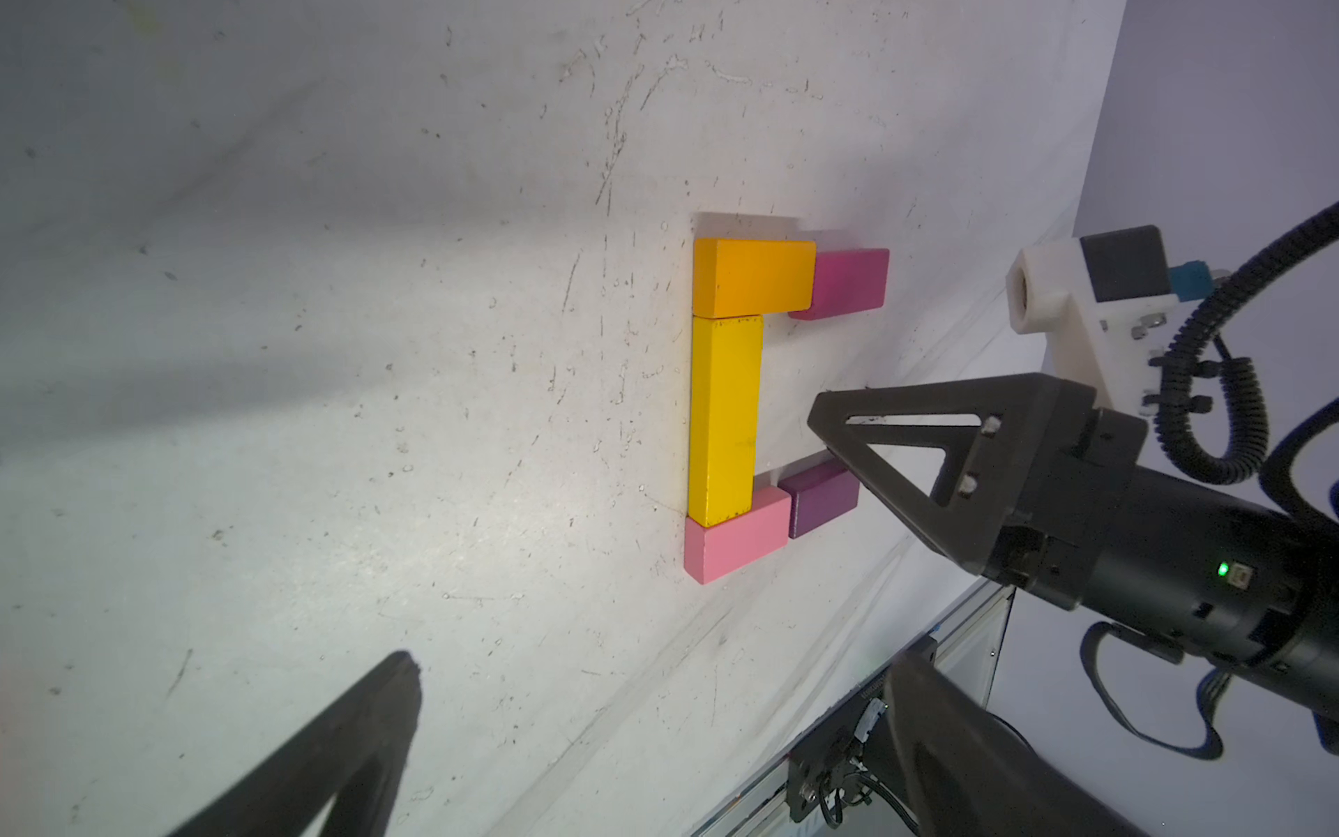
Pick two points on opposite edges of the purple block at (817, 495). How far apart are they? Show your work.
Real size ≈ 3.4 cm
Edges: (804, 470), (830, 520)
Apparent size = √((830 - 804)² + (520 - 470)²) = 56 px
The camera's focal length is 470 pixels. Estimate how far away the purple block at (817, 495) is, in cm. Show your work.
Distance from the camera = focal length · real size / apparent size = 470 · 3.4 / 56 = 28.5 cm
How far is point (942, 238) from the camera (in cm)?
30.2
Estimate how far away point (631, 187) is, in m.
0.174
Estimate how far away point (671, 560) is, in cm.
23.3
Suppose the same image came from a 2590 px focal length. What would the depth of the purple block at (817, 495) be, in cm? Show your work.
Distance from the camera = focal length · real size / apparent size = 2590 · 3.4 / 56 = 157.2 cm
